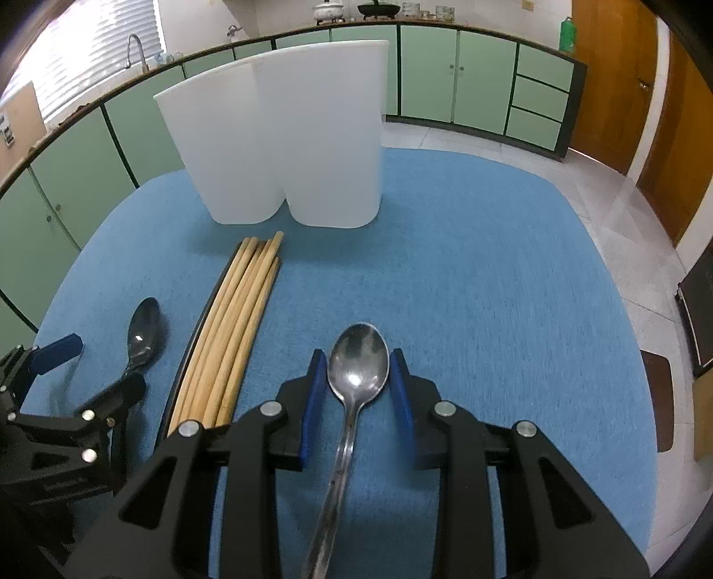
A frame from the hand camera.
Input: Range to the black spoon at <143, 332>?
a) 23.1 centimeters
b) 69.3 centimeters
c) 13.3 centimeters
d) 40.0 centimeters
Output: c) 13.3 centimeters
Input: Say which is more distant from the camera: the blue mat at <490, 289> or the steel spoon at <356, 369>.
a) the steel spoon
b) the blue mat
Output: b) the blue mat
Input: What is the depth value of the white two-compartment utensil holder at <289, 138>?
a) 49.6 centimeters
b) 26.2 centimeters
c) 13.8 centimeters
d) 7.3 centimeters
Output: c) 13.8 centimeters
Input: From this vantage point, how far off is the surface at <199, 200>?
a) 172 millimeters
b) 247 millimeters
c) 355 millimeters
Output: b) 247 millimeters
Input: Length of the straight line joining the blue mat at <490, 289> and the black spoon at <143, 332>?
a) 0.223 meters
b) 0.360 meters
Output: a) 0.223 meters
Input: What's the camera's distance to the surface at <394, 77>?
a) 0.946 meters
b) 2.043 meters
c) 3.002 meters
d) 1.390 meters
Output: d) 1.390 meters
